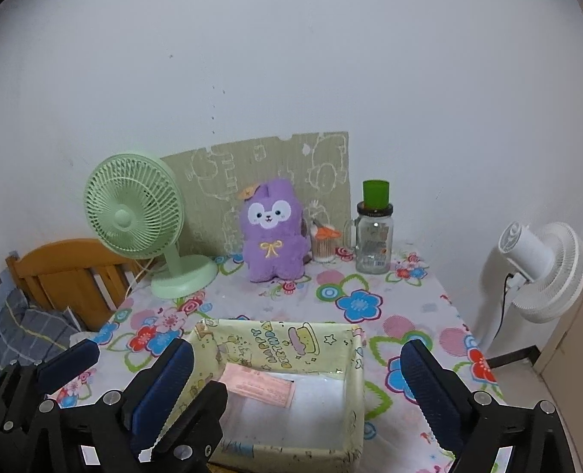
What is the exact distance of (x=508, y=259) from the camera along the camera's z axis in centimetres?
48.6

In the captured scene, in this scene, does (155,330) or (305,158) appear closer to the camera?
(155,330)

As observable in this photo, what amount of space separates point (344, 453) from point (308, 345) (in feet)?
0.474

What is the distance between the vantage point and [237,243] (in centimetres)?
66.5

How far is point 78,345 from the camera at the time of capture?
119 millimetres

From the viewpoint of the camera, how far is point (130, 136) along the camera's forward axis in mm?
551

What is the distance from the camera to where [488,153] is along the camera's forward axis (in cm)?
52.0

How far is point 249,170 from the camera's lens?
589 millimetres

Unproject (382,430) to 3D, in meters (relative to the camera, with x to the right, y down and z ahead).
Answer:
(0.102, 0.213, 0.223)

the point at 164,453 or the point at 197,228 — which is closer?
the point at 164,453

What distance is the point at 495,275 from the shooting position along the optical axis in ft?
2.161

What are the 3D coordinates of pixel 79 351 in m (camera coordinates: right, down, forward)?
(-0.138, 0.068, 0.116)

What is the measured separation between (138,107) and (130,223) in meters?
0.339

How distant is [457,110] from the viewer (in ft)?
1.608

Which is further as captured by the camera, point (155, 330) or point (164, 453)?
point (155, 330)

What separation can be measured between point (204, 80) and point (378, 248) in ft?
1.717

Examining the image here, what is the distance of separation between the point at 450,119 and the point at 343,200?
34.2 centimetres

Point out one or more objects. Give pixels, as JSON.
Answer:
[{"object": "box", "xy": [341, 403]}]
